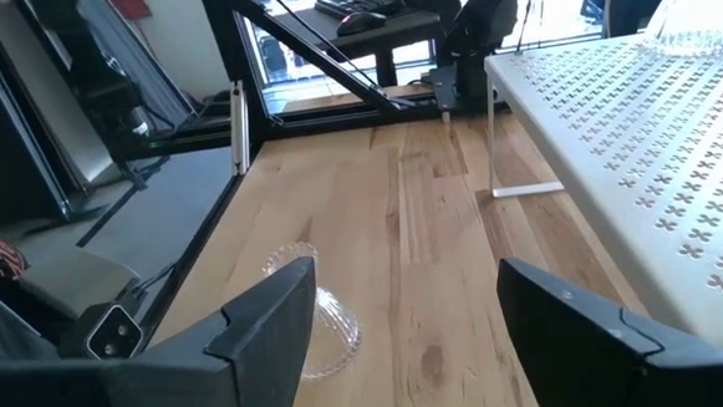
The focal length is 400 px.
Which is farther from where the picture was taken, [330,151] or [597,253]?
[330,151]

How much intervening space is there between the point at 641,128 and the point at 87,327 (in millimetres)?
408

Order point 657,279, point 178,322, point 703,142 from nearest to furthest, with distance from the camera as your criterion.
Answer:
point 657,279 < point 703,142 < point 178,322

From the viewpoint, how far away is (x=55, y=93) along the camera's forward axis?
241.8 centimetres

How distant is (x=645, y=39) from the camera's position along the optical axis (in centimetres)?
33.2

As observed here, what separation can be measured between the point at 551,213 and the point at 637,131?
202 millimetres

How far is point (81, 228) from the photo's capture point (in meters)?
2.293

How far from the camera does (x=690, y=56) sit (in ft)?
0.970

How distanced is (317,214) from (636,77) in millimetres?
342

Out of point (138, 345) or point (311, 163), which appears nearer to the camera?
point (138, 345)

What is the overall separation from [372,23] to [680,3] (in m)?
0.802

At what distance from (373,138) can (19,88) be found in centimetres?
245.8

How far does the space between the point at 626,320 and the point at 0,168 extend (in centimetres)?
289.7

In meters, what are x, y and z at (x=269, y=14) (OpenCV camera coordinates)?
(-0.137, -0.283, 0.605)

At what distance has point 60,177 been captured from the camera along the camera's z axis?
243.5 centimetres

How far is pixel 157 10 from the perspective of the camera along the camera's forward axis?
2.996 metres

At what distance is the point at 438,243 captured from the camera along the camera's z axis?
407 mm

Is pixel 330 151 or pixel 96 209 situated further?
pixel 96 209

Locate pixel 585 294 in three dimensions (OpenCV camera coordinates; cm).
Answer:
(4.5, 1.8, 7.9)

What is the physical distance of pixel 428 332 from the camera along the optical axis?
321 millimetres

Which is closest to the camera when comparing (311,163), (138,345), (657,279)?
(657,279)

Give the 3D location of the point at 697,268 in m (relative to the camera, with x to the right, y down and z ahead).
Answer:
(0.119, 0.023, 0.138)

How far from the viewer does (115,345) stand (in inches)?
13.01
